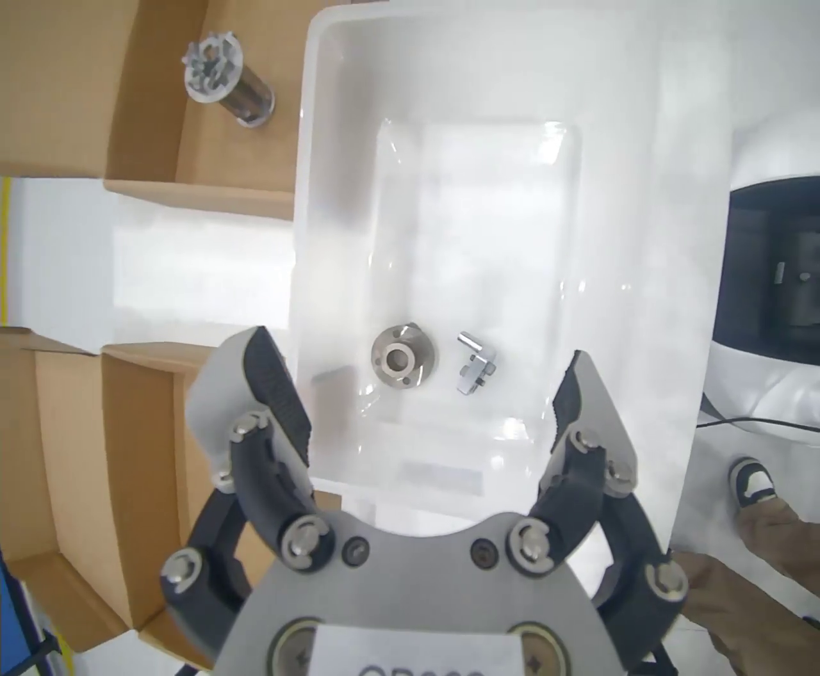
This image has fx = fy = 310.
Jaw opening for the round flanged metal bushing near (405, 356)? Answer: 55 millimetres wide.
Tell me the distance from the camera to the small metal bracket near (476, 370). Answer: It's roughly 249 millimetres from the lens.
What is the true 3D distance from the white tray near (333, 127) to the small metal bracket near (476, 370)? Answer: Approximately 205 millimetres.
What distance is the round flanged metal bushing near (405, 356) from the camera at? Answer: Close to 256 millimetres.
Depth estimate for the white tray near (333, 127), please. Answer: The white tray near (333, 127) sits about 201 millimetres away.
